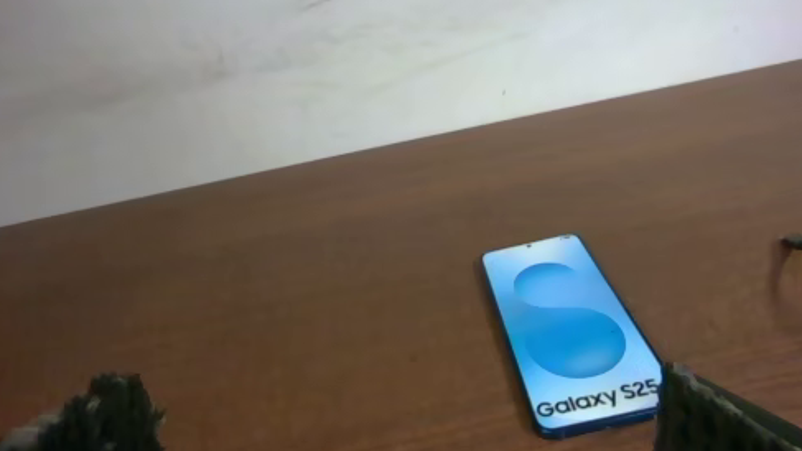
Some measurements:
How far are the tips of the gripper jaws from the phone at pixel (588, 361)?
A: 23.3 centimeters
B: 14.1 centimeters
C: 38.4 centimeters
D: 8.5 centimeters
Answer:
A
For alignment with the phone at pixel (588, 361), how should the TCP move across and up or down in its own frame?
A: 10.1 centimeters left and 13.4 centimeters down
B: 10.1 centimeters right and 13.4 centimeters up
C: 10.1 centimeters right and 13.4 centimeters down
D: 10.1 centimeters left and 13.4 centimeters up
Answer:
C
